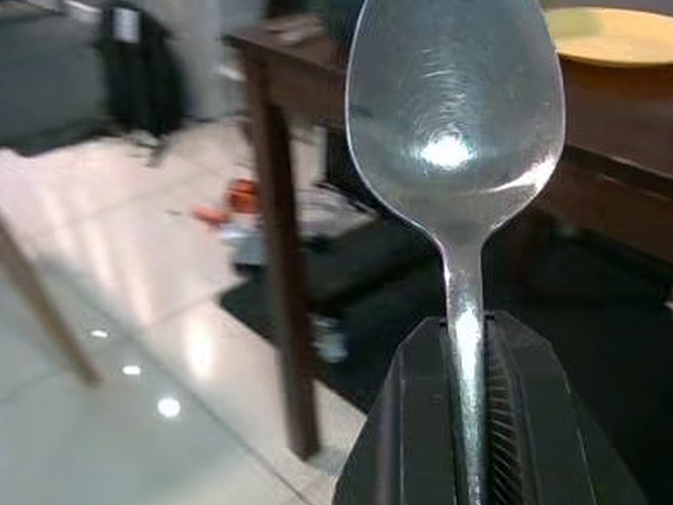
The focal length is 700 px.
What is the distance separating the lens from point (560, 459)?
7.1cm

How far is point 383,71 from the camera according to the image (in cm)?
13.1

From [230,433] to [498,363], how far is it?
1186 mm

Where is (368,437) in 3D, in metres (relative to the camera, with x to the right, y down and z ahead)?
(0.004, 0.022, 0.081)

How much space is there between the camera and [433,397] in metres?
0.08

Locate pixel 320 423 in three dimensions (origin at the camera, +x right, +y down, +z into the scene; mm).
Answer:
(-25, 275, 1127)

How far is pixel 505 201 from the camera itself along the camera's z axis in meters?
0.13

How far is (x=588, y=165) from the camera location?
0.50 m

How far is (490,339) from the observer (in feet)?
0.30

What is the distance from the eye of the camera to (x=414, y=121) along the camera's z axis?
12.7 centimetres

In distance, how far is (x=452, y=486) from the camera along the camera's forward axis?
0.07 meters

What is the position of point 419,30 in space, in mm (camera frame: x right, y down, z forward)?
(16, -41, 128)

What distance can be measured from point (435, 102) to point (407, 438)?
7.0cm

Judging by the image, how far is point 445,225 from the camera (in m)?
0.12

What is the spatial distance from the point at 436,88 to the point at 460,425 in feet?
0.22
